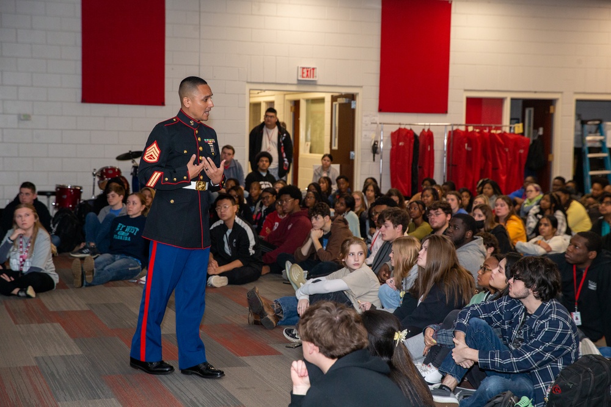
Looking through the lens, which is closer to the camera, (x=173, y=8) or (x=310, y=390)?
(x=310, y=390)

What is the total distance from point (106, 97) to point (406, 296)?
22.6ft

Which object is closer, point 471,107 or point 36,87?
point 36,87

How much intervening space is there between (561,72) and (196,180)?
31.4 feet

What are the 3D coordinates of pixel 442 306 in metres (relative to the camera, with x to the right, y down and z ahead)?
(0.83, 0.63, 4.09)

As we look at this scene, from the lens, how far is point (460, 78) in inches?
445

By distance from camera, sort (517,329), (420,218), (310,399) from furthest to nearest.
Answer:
(420,218), (517,329), (310,399)

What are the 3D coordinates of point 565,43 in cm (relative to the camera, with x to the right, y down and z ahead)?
(447, -275, 1161)

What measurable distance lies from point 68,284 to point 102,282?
0.34 meters

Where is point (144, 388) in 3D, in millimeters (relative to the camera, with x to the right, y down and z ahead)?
(-898, 1036, 3764)

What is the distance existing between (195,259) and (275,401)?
3.02 feet

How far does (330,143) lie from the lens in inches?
466

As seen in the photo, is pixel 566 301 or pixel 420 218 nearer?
pixel 566 301

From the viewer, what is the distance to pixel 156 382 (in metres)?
3.86

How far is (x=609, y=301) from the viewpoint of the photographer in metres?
4.74

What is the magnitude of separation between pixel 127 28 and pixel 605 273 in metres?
7.57

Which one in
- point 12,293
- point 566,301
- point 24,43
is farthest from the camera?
point 24,43

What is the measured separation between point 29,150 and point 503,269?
7786 millimetres

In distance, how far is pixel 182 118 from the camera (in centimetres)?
382

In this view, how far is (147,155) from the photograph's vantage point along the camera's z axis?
372cm

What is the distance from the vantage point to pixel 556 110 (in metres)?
11.7

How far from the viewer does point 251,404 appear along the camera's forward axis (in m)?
3.62

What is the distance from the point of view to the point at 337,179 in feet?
33.6
